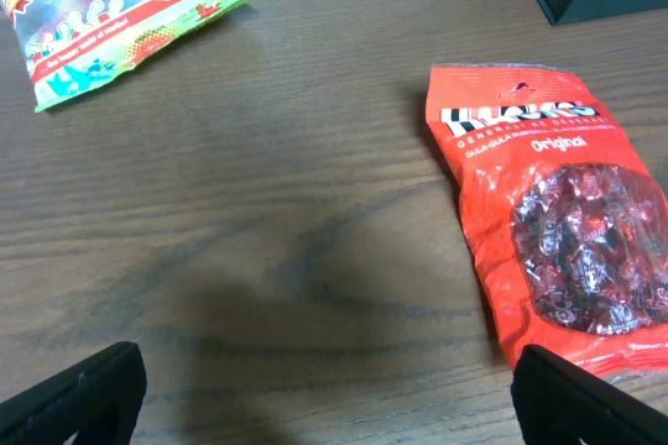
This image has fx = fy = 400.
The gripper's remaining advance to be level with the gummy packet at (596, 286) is 72 mm.
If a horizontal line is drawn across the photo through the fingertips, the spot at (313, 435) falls below it.
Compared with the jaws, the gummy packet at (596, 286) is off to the right.
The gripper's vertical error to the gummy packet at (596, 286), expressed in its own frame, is 28 mm down.
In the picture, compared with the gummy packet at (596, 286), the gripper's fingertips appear lower.
